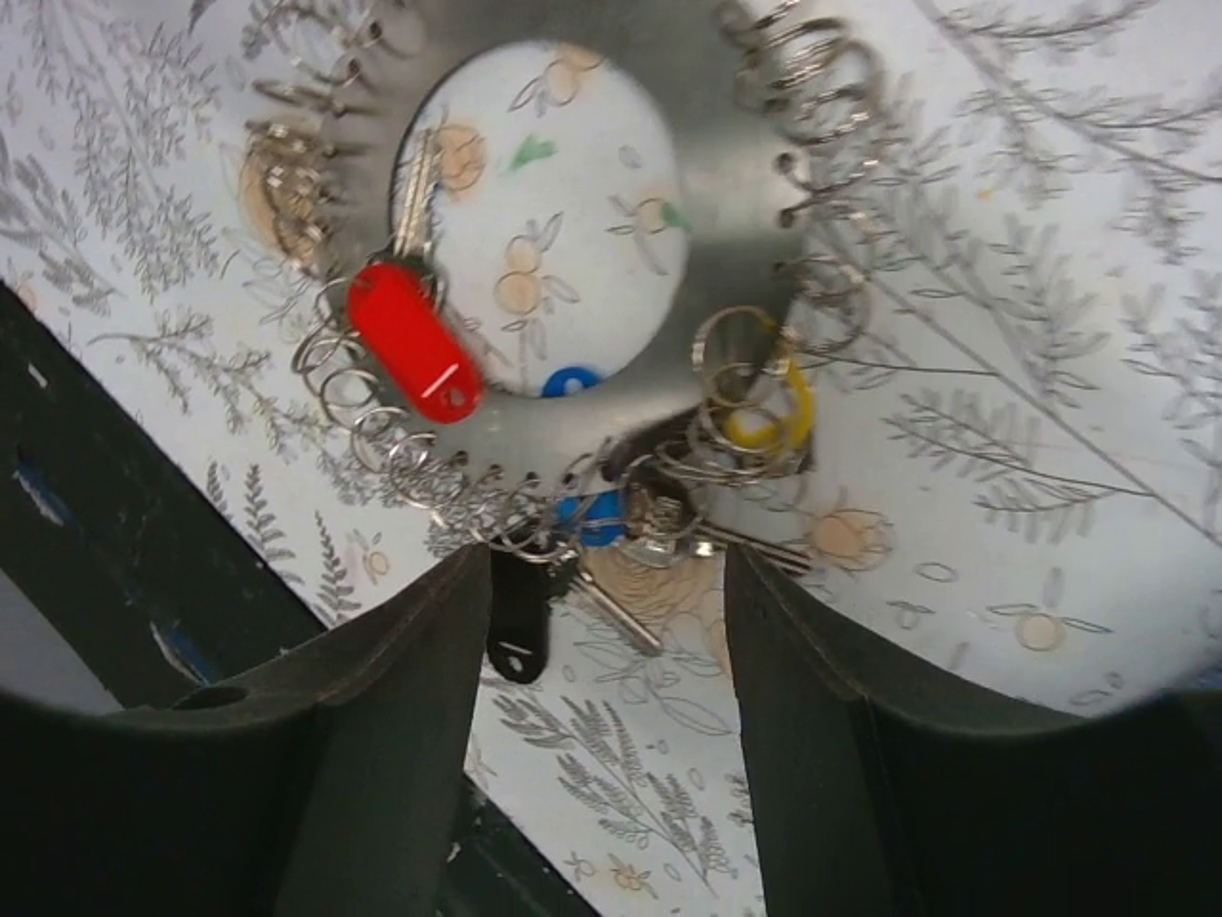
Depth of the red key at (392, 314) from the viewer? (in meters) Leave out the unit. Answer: 0.205
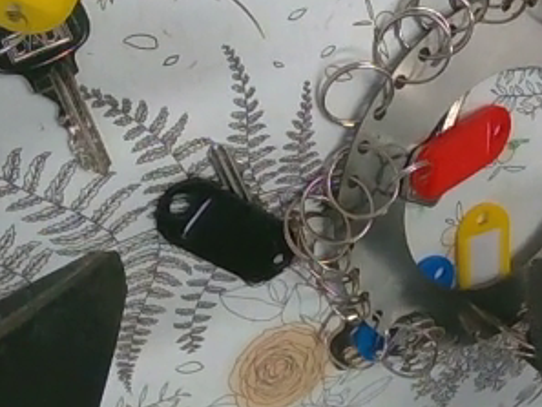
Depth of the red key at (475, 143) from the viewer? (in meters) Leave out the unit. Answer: 0.239
